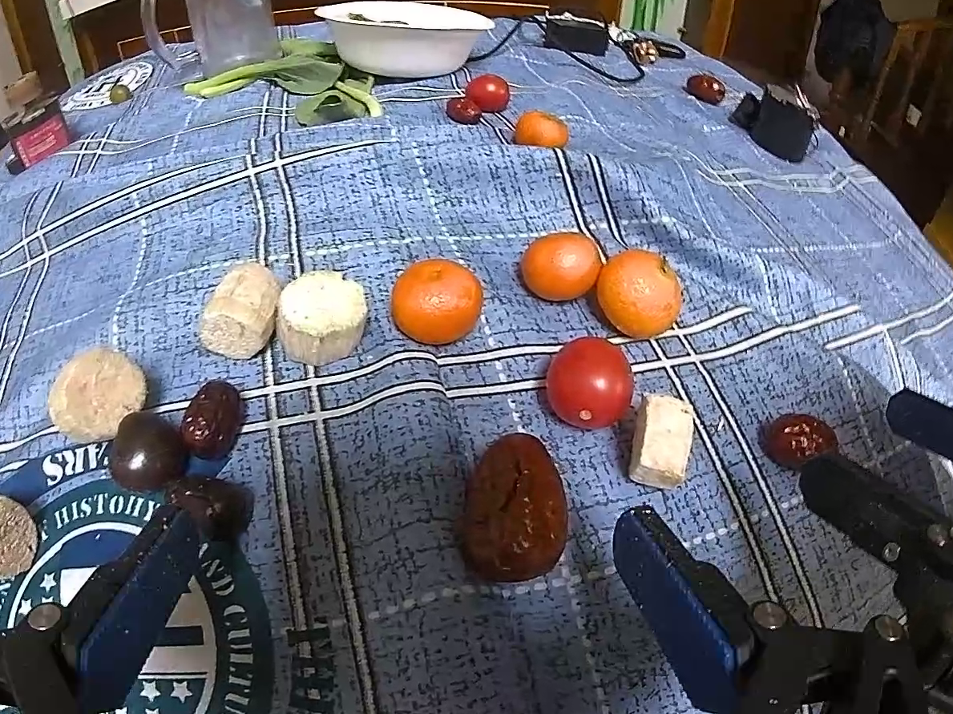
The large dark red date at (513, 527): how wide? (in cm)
Around 2.8 cm
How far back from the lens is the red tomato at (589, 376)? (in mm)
Around 148 mm
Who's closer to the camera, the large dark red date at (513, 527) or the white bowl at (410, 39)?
The large dark red date
